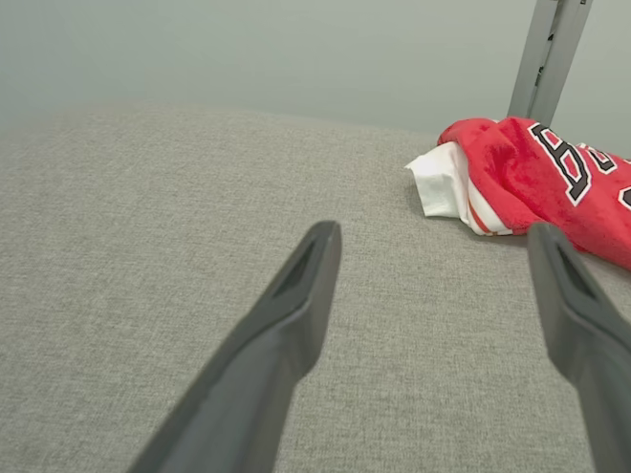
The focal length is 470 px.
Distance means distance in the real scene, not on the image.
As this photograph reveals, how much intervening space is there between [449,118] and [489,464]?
61.3 centimetres

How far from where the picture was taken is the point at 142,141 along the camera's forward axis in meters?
0.391

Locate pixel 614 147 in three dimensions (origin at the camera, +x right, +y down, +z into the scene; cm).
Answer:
(49.2, -14.8, 68.5)

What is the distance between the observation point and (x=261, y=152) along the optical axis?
1.237 feet

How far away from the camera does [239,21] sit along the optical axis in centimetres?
68.1

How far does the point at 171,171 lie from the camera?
0.349 m

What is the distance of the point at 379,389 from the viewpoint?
0.684ft

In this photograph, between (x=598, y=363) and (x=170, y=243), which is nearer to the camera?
(x=598, y=363)

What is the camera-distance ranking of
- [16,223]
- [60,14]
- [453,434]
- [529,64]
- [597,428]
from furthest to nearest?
[60,14] → [529,64] → [16,223] → [453,434] → [597,428]

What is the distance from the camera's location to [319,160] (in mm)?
368

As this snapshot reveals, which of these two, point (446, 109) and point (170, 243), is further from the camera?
point (446, 109)

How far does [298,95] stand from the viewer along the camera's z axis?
73.0cm

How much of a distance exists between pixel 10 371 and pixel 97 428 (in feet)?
0.169

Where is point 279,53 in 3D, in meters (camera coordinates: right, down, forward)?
(-0.052, -0.270, 0.696)

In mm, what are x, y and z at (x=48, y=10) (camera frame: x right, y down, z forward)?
(-374, -322, 719)

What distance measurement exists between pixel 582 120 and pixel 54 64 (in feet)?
2.691

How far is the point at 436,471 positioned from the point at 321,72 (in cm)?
62.3

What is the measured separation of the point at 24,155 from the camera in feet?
1.233

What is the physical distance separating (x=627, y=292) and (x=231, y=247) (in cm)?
23.4

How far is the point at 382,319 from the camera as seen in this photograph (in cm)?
23.7

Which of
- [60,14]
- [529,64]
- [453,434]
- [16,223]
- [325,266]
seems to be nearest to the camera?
[325,266]

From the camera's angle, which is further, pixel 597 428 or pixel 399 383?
pixel 399 383

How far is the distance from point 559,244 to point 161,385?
18.1 centimetres
